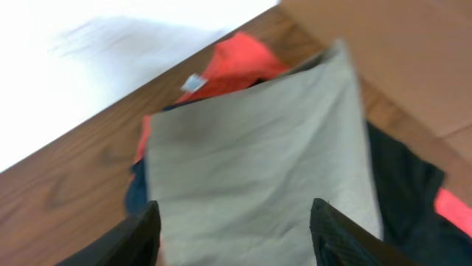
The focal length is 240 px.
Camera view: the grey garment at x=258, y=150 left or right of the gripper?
Right.
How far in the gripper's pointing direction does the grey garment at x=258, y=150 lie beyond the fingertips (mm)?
203 millimeters.
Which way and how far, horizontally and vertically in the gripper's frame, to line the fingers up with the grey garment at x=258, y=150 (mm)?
Right 31 millimeters / down 80 millimeters.
